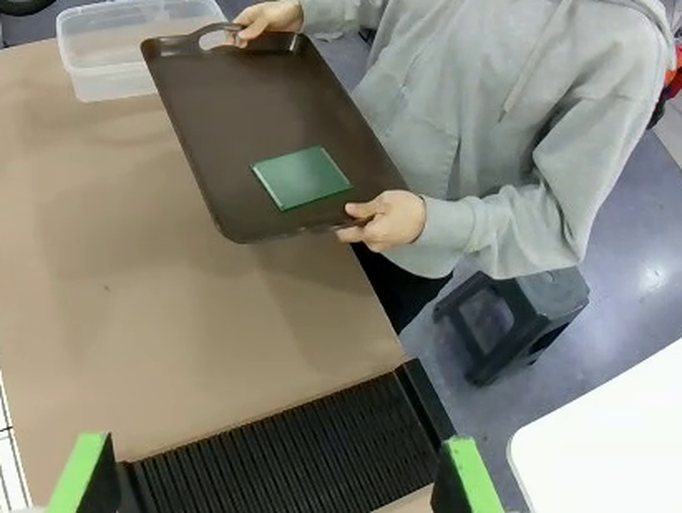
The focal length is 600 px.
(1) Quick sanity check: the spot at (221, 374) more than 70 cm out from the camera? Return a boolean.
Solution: True
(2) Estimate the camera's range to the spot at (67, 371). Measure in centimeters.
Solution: 76.6 cm
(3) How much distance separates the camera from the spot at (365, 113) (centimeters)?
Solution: 96.6 cm
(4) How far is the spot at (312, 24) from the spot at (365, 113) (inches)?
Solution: 6.9 in
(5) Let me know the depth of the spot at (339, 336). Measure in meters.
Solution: 0.916 m
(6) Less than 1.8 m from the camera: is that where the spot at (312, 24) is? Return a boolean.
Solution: True
